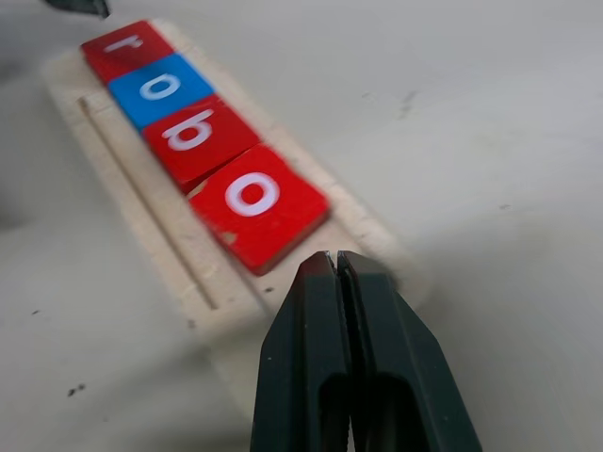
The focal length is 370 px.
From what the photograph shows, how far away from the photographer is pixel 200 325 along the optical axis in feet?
0.32

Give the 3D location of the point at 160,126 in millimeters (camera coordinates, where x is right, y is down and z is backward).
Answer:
(-47, -34, -126)

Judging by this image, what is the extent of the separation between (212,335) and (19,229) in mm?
76

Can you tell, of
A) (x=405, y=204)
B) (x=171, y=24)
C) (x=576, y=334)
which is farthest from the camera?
(x=171, y=24)

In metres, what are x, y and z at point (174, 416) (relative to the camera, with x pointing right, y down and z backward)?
(-0.029, 0.046, -0.088)

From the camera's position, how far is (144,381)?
92mm

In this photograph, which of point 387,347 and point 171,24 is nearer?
point 387,347

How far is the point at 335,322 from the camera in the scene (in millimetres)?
66

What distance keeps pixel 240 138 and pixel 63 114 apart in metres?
0.07

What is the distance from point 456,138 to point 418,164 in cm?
1.9

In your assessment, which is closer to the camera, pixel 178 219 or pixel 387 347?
pixel 387 347

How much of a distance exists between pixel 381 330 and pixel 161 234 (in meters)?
0.07

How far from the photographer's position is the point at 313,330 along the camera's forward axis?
6.5cm

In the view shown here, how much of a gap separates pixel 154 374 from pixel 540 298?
10.3 centimetres

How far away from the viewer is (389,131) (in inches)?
5.25

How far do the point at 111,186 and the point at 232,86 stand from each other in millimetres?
60

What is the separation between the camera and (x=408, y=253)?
0.10m

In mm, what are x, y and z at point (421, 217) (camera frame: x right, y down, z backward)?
(38, -2, -114)

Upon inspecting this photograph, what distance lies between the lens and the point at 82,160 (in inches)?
5.20

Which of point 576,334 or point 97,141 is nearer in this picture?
point 576,334

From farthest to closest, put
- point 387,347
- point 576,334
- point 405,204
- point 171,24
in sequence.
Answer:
point 171,24, point 405,204, point 576,334, point 387,347

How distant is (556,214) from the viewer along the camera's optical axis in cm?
11.3

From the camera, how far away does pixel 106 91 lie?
5.61 inches
